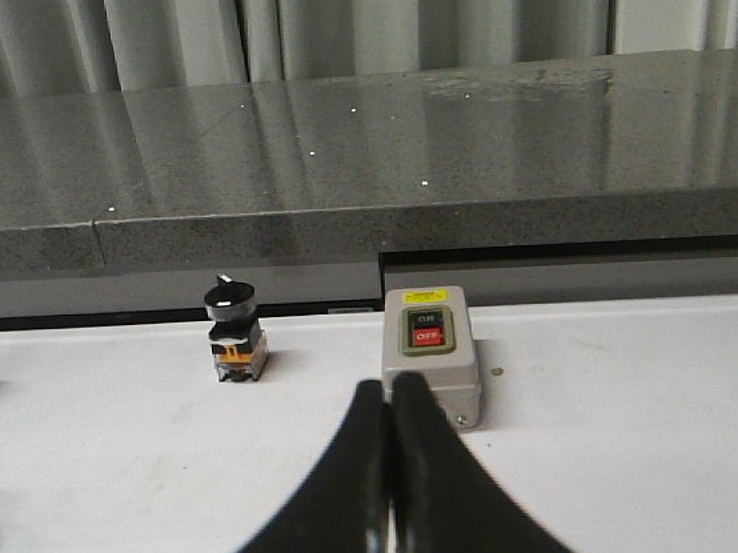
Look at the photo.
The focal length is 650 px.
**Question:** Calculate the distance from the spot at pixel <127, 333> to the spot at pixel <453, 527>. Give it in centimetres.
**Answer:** Best guess: 53.2 cm.

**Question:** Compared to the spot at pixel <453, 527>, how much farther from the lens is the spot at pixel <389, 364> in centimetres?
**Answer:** Roughly 32.7 cm farther from the camera.

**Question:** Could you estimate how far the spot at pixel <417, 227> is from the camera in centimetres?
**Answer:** Its depth is about 51.1 cm.

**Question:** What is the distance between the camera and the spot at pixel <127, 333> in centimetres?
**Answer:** Close to 55.8 cm.

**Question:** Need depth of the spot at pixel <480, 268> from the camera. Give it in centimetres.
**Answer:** About 53.8 cm from the camera.

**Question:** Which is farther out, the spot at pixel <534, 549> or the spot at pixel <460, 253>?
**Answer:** Looks like the spot at pixel <460, 253>.

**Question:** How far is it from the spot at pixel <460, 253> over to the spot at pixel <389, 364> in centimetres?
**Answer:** Around 16.9 cm.

